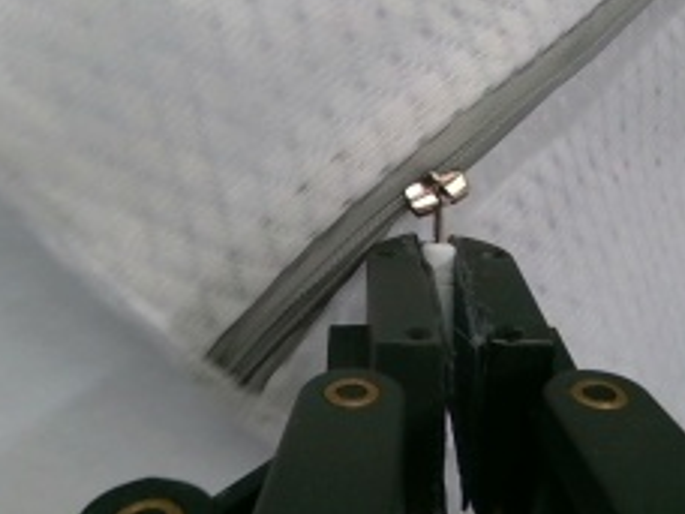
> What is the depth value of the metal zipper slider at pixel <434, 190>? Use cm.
Roughly 12cm.
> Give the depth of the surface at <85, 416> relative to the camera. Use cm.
Roughly 12cm.
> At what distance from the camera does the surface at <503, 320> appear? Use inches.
Roughly 3in.
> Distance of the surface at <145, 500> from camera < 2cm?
No.
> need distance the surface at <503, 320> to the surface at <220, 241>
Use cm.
Roughly 7cm.
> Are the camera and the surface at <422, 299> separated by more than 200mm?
No.
